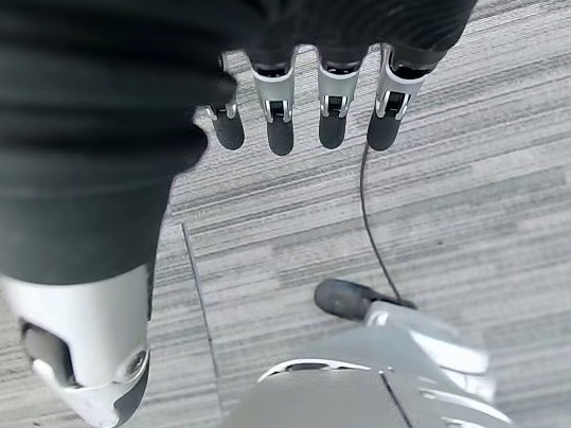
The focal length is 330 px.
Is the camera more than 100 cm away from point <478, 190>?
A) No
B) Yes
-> A
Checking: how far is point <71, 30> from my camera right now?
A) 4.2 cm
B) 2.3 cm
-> A
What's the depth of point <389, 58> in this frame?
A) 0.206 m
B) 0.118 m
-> B
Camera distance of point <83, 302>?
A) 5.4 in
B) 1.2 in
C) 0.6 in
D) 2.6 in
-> D
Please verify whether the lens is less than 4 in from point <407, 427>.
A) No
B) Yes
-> A
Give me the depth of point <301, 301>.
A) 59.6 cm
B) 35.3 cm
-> A
